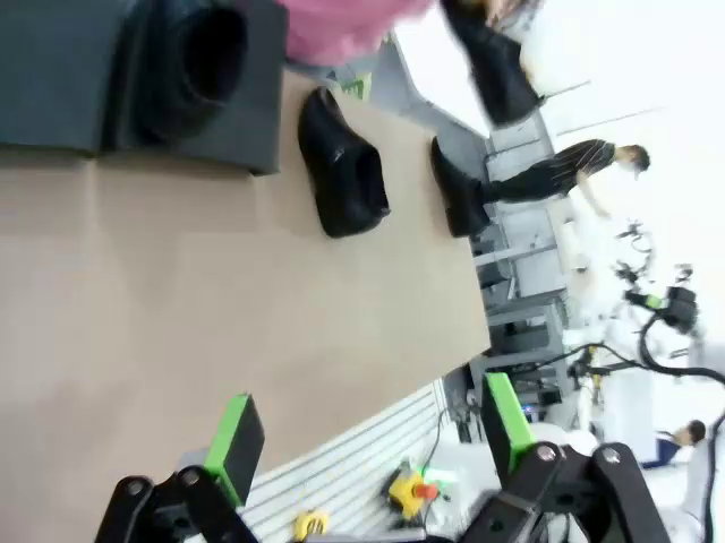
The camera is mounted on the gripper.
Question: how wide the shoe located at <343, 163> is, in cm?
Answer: Approx. 11.2 centimeters.

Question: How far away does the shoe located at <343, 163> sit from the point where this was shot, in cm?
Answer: Approx. 58.7 centimeters.

